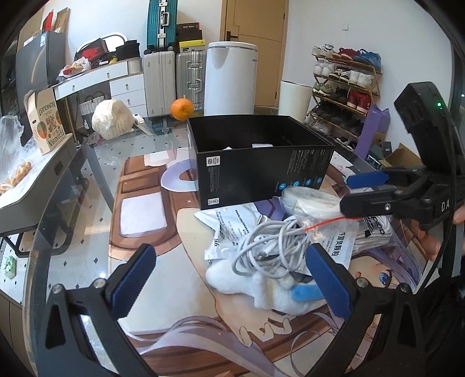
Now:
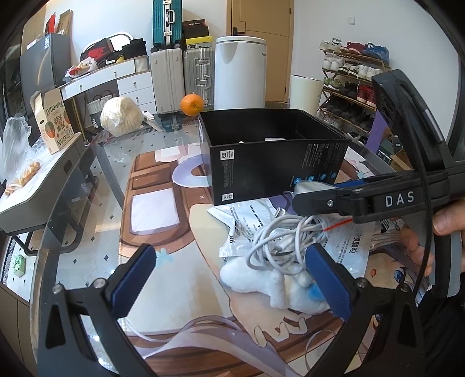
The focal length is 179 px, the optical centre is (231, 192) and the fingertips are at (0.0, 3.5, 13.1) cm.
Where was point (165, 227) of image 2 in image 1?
[153, 230]
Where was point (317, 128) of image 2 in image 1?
[304, 134]
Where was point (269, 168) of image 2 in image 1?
[254, 174]
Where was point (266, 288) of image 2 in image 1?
[249, 289]
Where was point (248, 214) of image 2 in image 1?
[233, 218]
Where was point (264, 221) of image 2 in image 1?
[249, 225]
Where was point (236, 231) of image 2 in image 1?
[220, 235]
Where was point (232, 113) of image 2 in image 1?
[220, 119]
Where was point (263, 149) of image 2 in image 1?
[249, 155]
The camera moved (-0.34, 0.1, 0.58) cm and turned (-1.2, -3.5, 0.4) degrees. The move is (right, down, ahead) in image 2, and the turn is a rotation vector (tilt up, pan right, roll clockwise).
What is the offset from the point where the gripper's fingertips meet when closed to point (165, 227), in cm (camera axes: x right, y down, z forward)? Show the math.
In image 1: (153, 230)
Lens distortion: small
Corrected for the turn = (153, 230) rotated by (1.2, 3.5, -0.4) degrees = (166, 226)
Shift in x = 166 - 165 = 1 px, too small to triangulate
Depth by eye ≈ 17.5 cm
Right of the camera ≈ -6.9 cm
Down from the camera ≈ 3.7 cm
From the fingertips = (right, down, depth) - fingertips = (-6.9, 3.7, 17.5) - (0.0, 3.5, 13.1) = (-6.9, 0.2, 4.4) cm
Between the fingers? no
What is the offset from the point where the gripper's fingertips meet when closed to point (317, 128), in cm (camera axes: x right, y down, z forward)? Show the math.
In image 1: (304, 134)
Lens distortion: too large to triangulate
Depth by eye ≈ 23.6 cm
Right of the camera ≈ 13.0 cm
Down from the camera ≈ -9.8 cm
From the fingertips = (right, down, depth) - fingertips = (13.0, -9.8, 23.6) - (0.0, 3.5, 13.1) = (13.0, -13.3, 10.5) cm
Between the fingers? no
